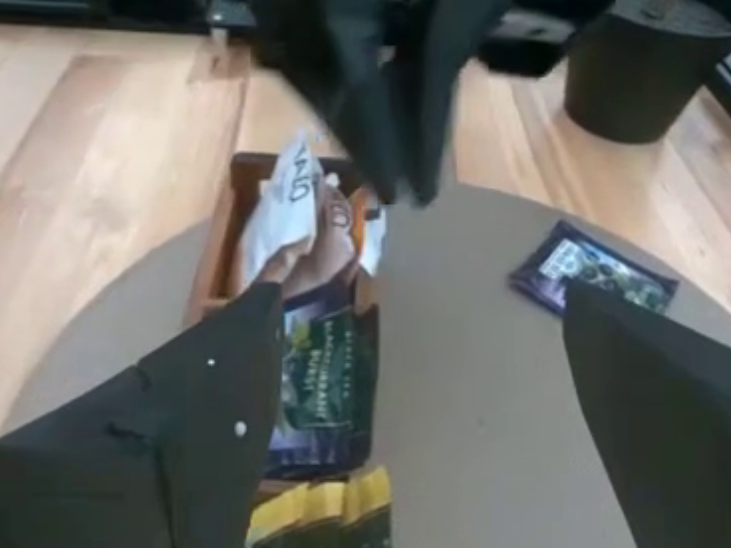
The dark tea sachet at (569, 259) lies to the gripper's right.
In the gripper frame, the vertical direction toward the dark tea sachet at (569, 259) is down.
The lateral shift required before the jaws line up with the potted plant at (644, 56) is 6.5 inches to the right.
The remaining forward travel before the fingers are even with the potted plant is 13.0 inches.
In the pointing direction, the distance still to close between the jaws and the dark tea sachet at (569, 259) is 9.5 inches.
